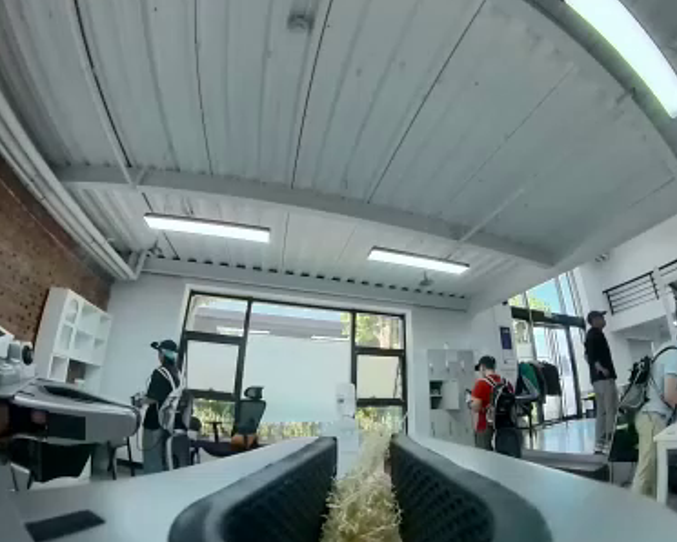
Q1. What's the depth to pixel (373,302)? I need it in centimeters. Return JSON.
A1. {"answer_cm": 444.2}

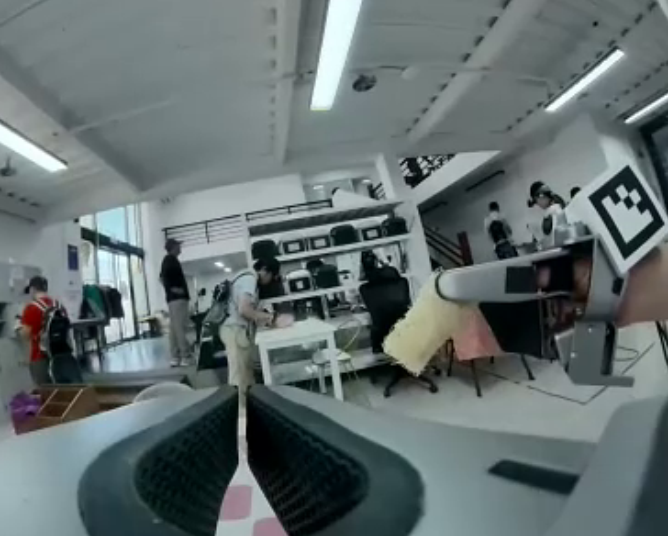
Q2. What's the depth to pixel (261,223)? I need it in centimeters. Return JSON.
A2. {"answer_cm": 290.9}

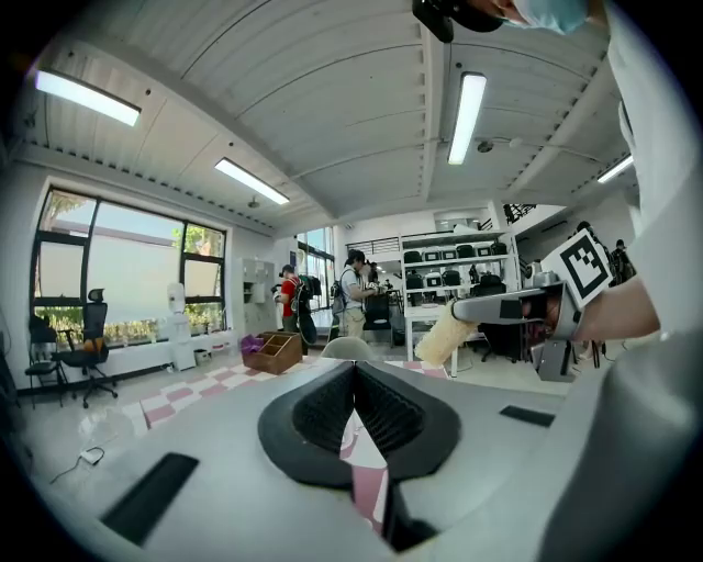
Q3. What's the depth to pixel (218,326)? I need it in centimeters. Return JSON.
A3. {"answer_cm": 281.8}

